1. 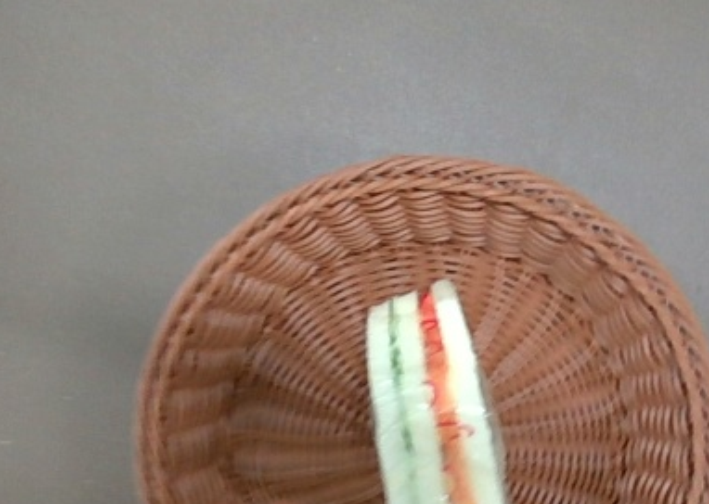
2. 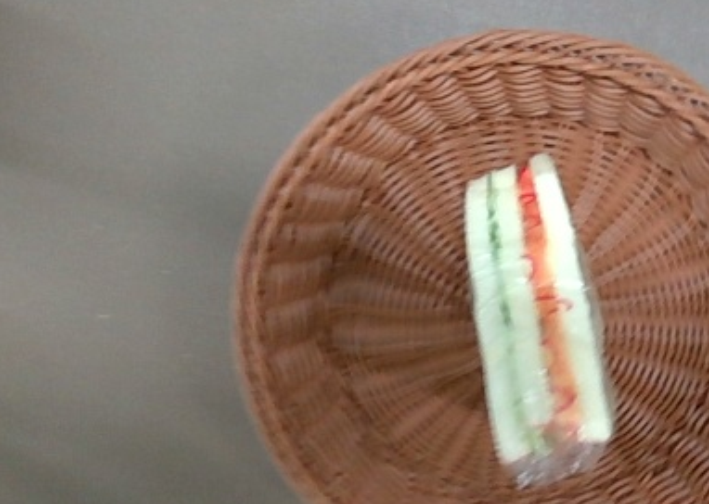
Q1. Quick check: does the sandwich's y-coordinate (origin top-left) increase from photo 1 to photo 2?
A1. no

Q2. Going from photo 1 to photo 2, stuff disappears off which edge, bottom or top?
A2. top

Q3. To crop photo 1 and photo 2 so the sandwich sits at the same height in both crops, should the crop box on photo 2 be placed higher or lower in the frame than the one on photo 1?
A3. higher

